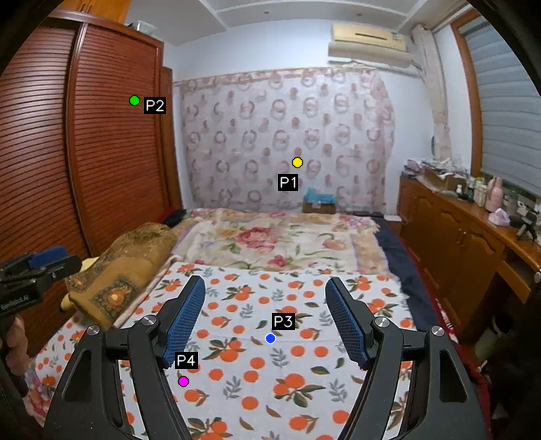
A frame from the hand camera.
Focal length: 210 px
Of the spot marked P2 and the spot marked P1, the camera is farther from the spot marked P1.
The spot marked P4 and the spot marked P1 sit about 203.6 cm from each other.
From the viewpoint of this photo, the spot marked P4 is 21.4 cm away.
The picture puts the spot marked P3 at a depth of 29.2 cm.
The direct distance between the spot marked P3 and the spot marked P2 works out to 133.7 cm.
